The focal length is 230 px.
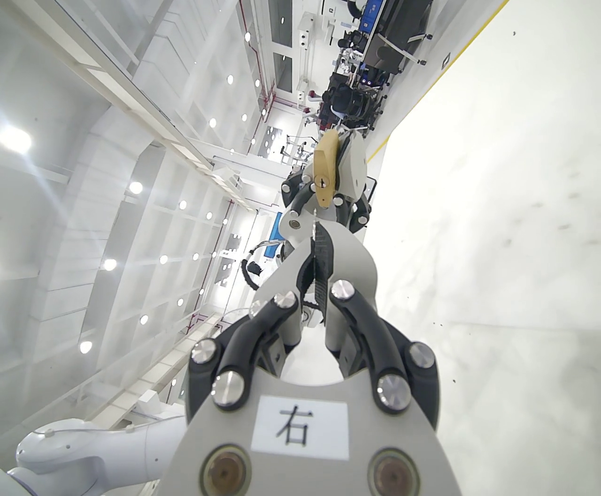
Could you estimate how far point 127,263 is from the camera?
3742 mm

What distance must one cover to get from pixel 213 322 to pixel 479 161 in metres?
6.814

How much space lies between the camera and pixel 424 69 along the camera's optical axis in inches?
86.62

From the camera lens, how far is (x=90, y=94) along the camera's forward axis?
2616 millimetres

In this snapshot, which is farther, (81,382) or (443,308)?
(81,382)

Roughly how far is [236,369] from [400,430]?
0.047 m

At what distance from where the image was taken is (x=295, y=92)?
19.978 ft

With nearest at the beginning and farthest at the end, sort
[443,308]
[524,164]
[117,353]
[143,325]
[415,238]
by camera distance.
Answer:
[524,164]
[443,308]
[415,238]
[117,353]
[143,325]

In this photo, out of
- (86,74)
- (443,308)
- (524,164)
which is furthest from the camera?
(86,74)

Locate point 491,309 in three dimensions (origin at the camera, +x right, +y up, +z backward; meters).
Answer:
(0.181, -0.068, -0.205)

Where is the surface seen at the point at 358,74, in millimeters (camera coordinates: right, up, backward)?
(988, 2764, -3720)

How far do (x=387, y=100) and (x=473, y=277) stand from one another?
13.092ft

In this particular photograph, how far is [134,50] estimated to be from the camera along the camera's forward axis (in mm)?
2952

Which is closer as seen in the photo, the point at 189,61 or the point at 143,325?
the point at 189,61

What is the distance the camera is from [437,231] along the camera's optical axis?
1.047 feet

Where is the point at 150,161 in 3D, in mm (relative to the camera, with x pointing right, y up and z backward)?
(-2624, 1330, -3796)

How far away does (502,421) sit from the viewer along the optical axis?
0.541ft

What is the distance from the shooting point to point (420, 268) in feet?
1.110

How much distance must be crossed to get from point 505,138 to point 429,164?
0.152 meters

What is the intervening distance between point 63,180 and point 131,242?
1.418 meters

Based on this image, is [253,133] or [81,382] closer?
[81,382]

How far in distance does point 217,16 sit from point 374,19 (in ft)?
11.903

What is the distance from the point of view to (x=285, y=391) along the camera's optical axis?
0.207 feet
